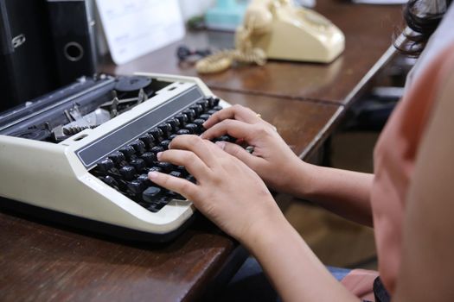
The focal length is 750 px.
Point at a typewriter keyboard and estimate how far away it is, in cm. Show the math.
Location: (145, 154)
Edge pixels: (118, 190), (218, 98)
Apparent span = √((218 - 118)² + (190 - 98)²) = 136 px
Actual span ≈ 19.0 cm
Distance from the camera = focal length × actual span / apparent span = 750 × 19.0 / 136 = 104.8 cm
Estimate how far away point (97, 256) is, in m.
0.988
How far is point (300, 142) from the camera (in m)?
1.255
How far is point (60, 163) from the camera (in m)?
1.009
